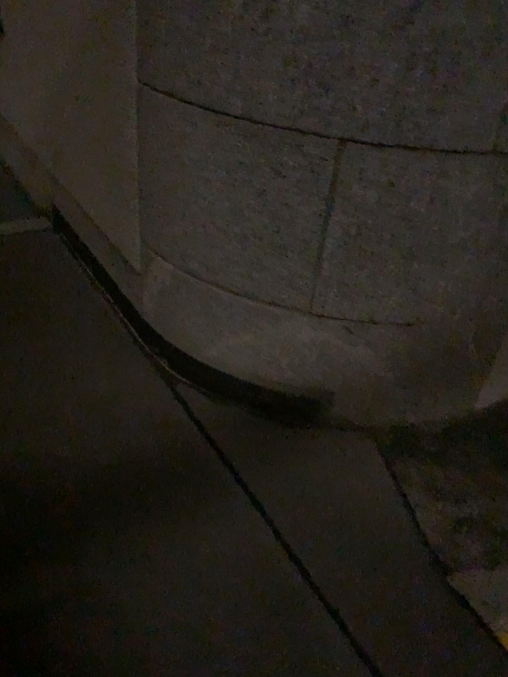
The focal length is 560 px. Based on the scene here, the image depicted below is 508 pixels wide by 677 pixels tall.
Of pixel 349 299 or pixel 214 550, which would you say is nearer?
pixel 214 550

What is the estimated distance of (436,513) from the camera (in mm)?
1664

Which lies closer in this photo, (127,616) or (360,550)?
(127,616)

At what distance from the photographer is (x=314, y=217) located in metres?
1.49

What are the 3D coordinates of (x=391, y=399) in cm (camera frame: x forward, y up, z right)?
(185, -23, 46)

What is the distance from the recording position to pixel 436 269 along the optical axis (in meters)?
1.57

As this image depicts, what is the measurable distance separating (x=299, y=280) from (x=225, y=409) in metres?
0.57

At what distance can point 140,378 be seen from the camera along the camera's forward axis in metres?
2.02

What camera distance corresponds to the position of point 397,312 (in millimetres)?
1635

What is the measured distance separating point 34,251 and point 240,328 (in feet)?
4.51

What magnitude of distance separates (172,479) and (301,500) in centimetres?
39

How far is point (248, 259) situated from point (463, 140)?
642 millimetres

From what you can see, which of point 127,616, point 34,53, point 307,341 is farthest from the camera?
point 34,53

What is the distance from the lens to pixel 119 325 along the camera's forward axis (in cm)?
227

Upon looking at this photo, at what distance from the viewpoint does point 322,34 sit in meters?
1.25

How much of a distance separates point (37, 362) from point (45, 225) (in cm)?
110

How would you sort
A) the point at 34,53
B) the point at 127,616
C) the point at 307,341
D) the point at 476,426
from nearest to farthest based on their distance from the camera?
the point at 127,616 < the point at 307,341 < the point at 476,426 < the point at 34,53

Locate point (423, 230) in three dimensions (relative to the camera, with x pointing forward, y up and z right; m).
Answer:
(1.49, 0.27, 0.45)

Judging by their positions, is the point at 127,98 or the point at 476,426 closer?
the point at 127,98

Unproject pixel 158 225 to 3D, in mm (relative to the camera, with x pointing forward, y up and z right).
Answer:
(1807, 343, -304)

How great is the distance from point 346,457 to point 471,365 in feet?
1.74

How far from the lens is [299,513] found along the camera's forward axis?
1.61 m

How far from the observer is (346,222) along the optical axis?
148cm
